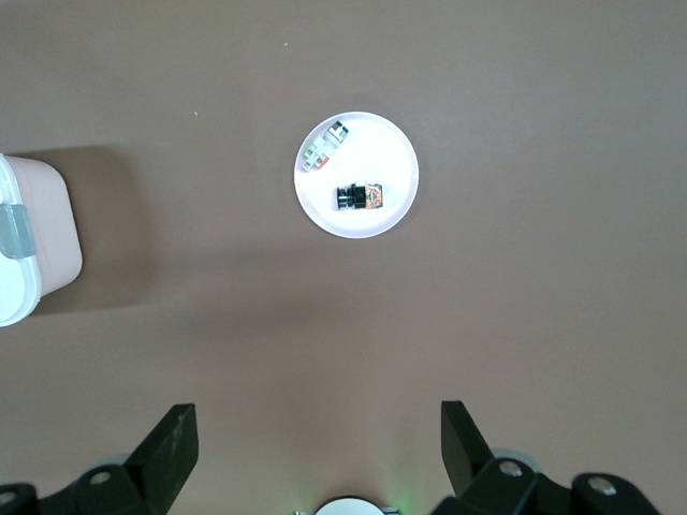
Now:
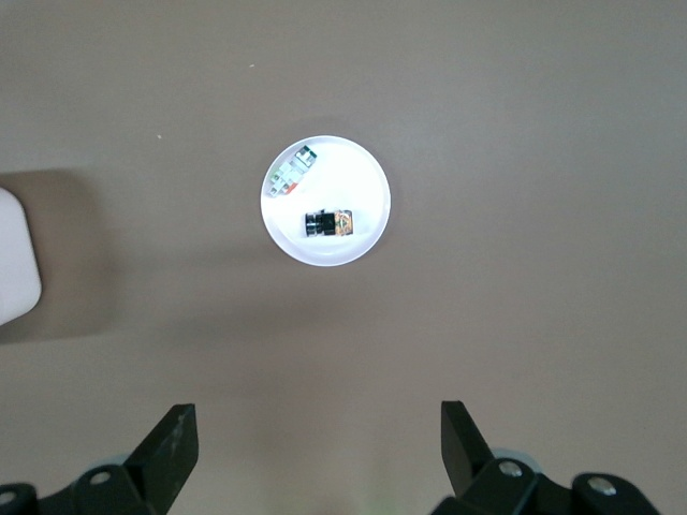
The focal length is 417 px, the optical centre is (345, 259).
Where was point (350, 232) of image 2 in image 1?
[380, 205]
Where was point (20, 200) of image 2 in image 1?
[63, 175]
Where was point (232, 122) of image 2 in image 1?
[266, 99]
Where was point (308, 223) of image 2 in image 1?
[340, 197]
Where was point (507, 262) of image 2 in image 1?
[530, 235]
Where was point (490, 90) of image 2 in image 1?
[516, 67]
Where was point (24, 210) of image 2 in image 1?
[66, 185]
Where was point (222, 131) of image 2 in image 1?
[257, 108]
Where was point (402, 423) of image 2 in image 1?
[427, 391]
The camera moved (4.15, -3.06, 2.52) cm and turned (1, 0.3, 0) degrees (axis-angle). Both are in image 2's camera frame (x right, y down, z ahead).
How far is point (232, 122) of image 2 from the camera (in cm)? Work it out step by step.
Match in image 1: (266, 99)
Lens distortion: small
Without the rotation = (266, 99) rotated by (-1, -0.3, 0) degrees = (264, 107)
Disparity in x = 264 - 232 = 32 px
Pixels from centre = 264 - 345 = -81 px
Depth = (focal length × move right - pixels from centre × move ahead) / disparity = (417 × 4.15 - (-81) × 2.52) / 32 = (1730.55 - (-204.12)) / 32 = 1934.67 / 32 = 60.5 cm
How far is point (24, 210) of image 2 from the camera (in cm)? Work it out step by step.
Match in image 1: (66, 185)
Lens distortion: small
Without the rotation = (66, 185) rotated by (-1, -0.3, 0) degrees = (64, 192)
Disparity in x = 64 - 24 = 40 px
Pixels from centre = 64 - 345 = -281 px
Depth = (focal length × move right - pixels from centre × move ahead) / disparity = (417 × 4.15 - (-281) × 2.52) / 40 = (1730.55 - (-708.12)) / 40 = 2438.67 / 40 = 61.0 cm
